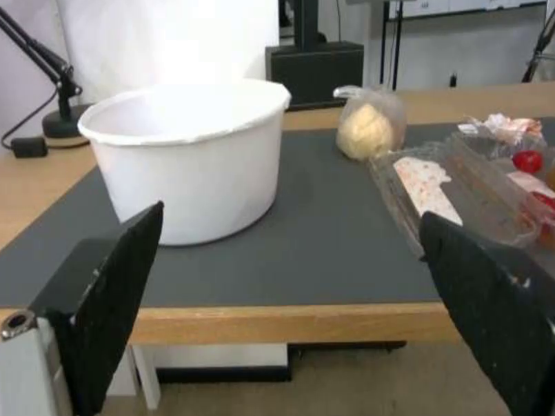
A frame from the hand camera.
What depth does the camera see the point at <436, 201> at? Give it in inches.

14.0 in.

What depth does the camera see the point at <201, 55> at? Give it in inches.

33.9 in.

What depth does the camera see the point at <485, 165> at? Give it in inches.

15.3 in.

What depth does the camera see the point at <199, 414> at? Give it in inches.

45.4 in.

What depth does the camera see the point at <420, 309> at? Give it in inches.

10.2 in.

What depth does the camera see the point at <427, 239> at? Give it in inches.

4.8 in.

